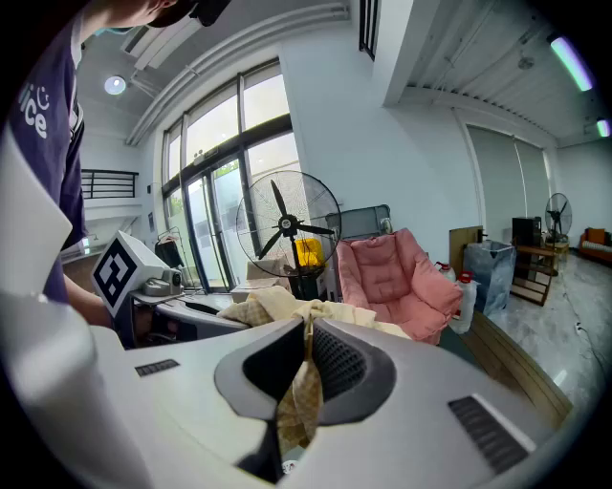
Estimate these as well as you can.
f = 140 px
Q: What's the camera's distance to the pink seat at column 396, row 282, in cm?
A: 97.8 centimeters
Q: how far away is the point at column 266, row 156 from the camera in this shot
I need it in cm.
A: 202.5 centimeters
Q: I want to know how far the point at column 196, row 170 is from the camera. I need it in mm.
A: 2228 millimeters
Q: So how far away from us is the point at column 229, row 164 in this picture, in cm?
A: 215.4 centimeters
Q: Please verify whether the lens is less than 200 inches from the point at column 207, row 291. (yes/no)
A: yes
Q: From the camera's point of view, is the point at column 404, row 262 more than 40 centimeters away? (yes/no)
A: yes
